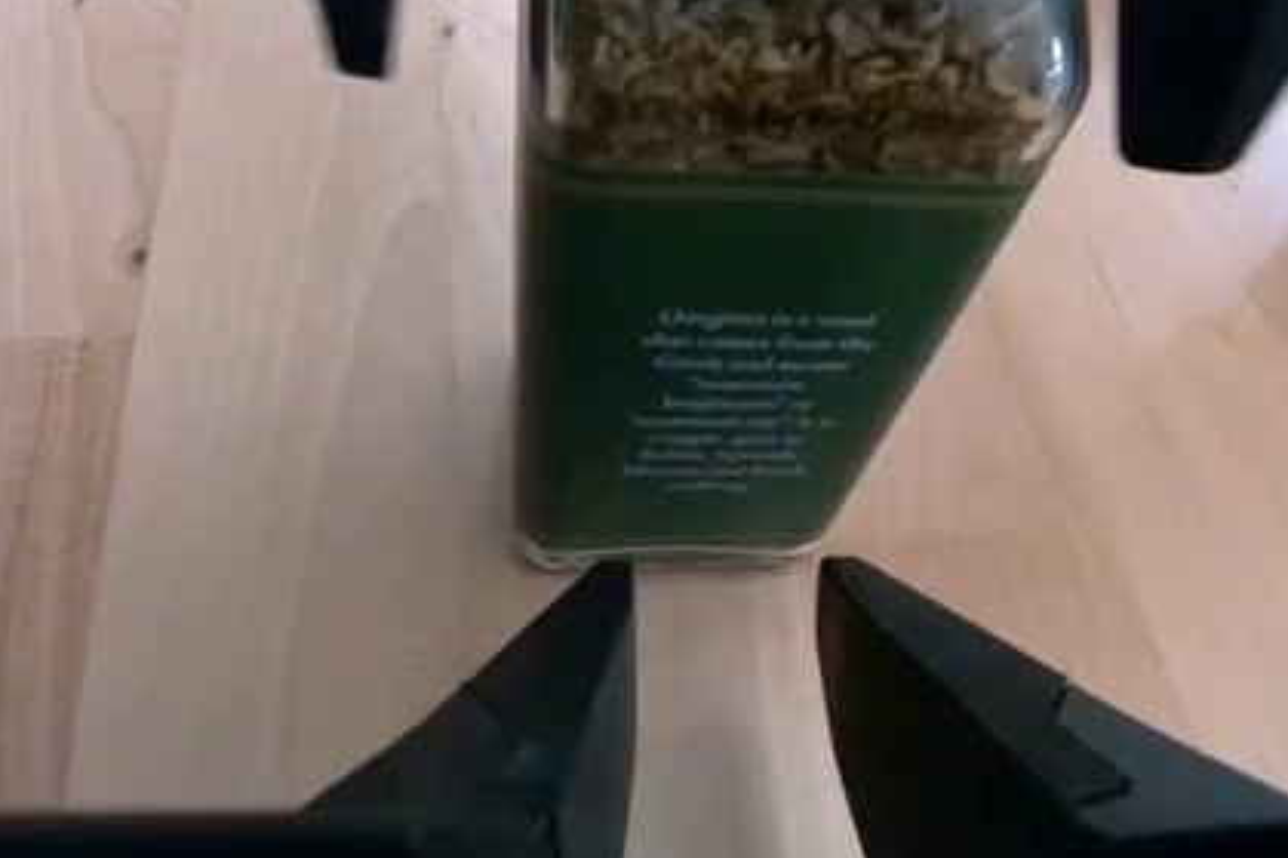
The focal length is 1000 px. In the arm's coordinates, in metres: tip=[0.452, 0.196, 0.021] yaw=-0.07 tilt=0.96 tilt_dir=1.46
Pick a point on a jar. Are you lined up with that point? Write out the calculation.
Jar: at (803, 56)
Where the gripper would land, going straight down: (687, 701)
Error right in the image ~ -0.002 m
Error up in the image ~ 0.014 m
Image right, in the arm's axes = (cos(yaw), sin(yaw)) = (cos(-0.07), sin(-0.07)) = (0.998, -0.070)
Image up, in the arm's axes = (-sin(yaw), cos(yaw)) = (0.070, 0.998)
Move = error right * image right + error up * image up = -0.002 * (0.998, -0.070) + 0.014 * (0.070, 0.998) = (-0.001, 0.014) m
New position = tip + move = (0.452, 0.196) + (-0.001, 0.014) = (0.451, 0.210) m
Distance to move = sqrt((-0.001)**2 + 0.014**2) = 0.014 m
Lined up (within 0.02 m)? 0.014 < 0.02, so yes
